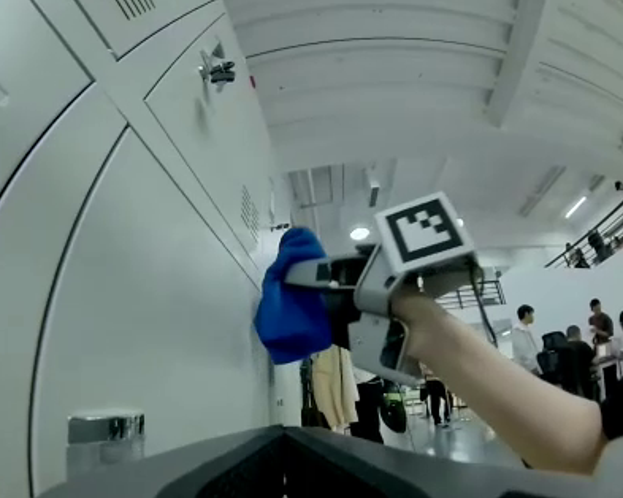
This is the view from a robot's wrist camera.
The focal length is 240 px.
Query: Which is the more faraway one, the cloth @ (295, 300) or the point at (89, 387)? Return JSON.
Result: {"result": "cloth @ (295, 300)"}
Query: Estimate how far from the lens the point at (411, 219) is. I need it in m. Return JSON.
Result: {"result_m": 0.205}
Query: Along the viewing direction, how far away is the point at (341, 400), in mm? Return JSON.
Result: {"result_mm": 1296}
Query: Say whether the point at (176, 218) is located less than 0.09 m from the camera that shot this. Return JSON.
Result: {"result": false}
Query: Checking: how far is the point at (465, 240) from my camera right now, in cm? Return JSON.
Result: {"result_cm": 17.8}
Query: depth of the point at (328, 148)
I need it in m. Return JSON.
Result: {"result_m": 1.664}
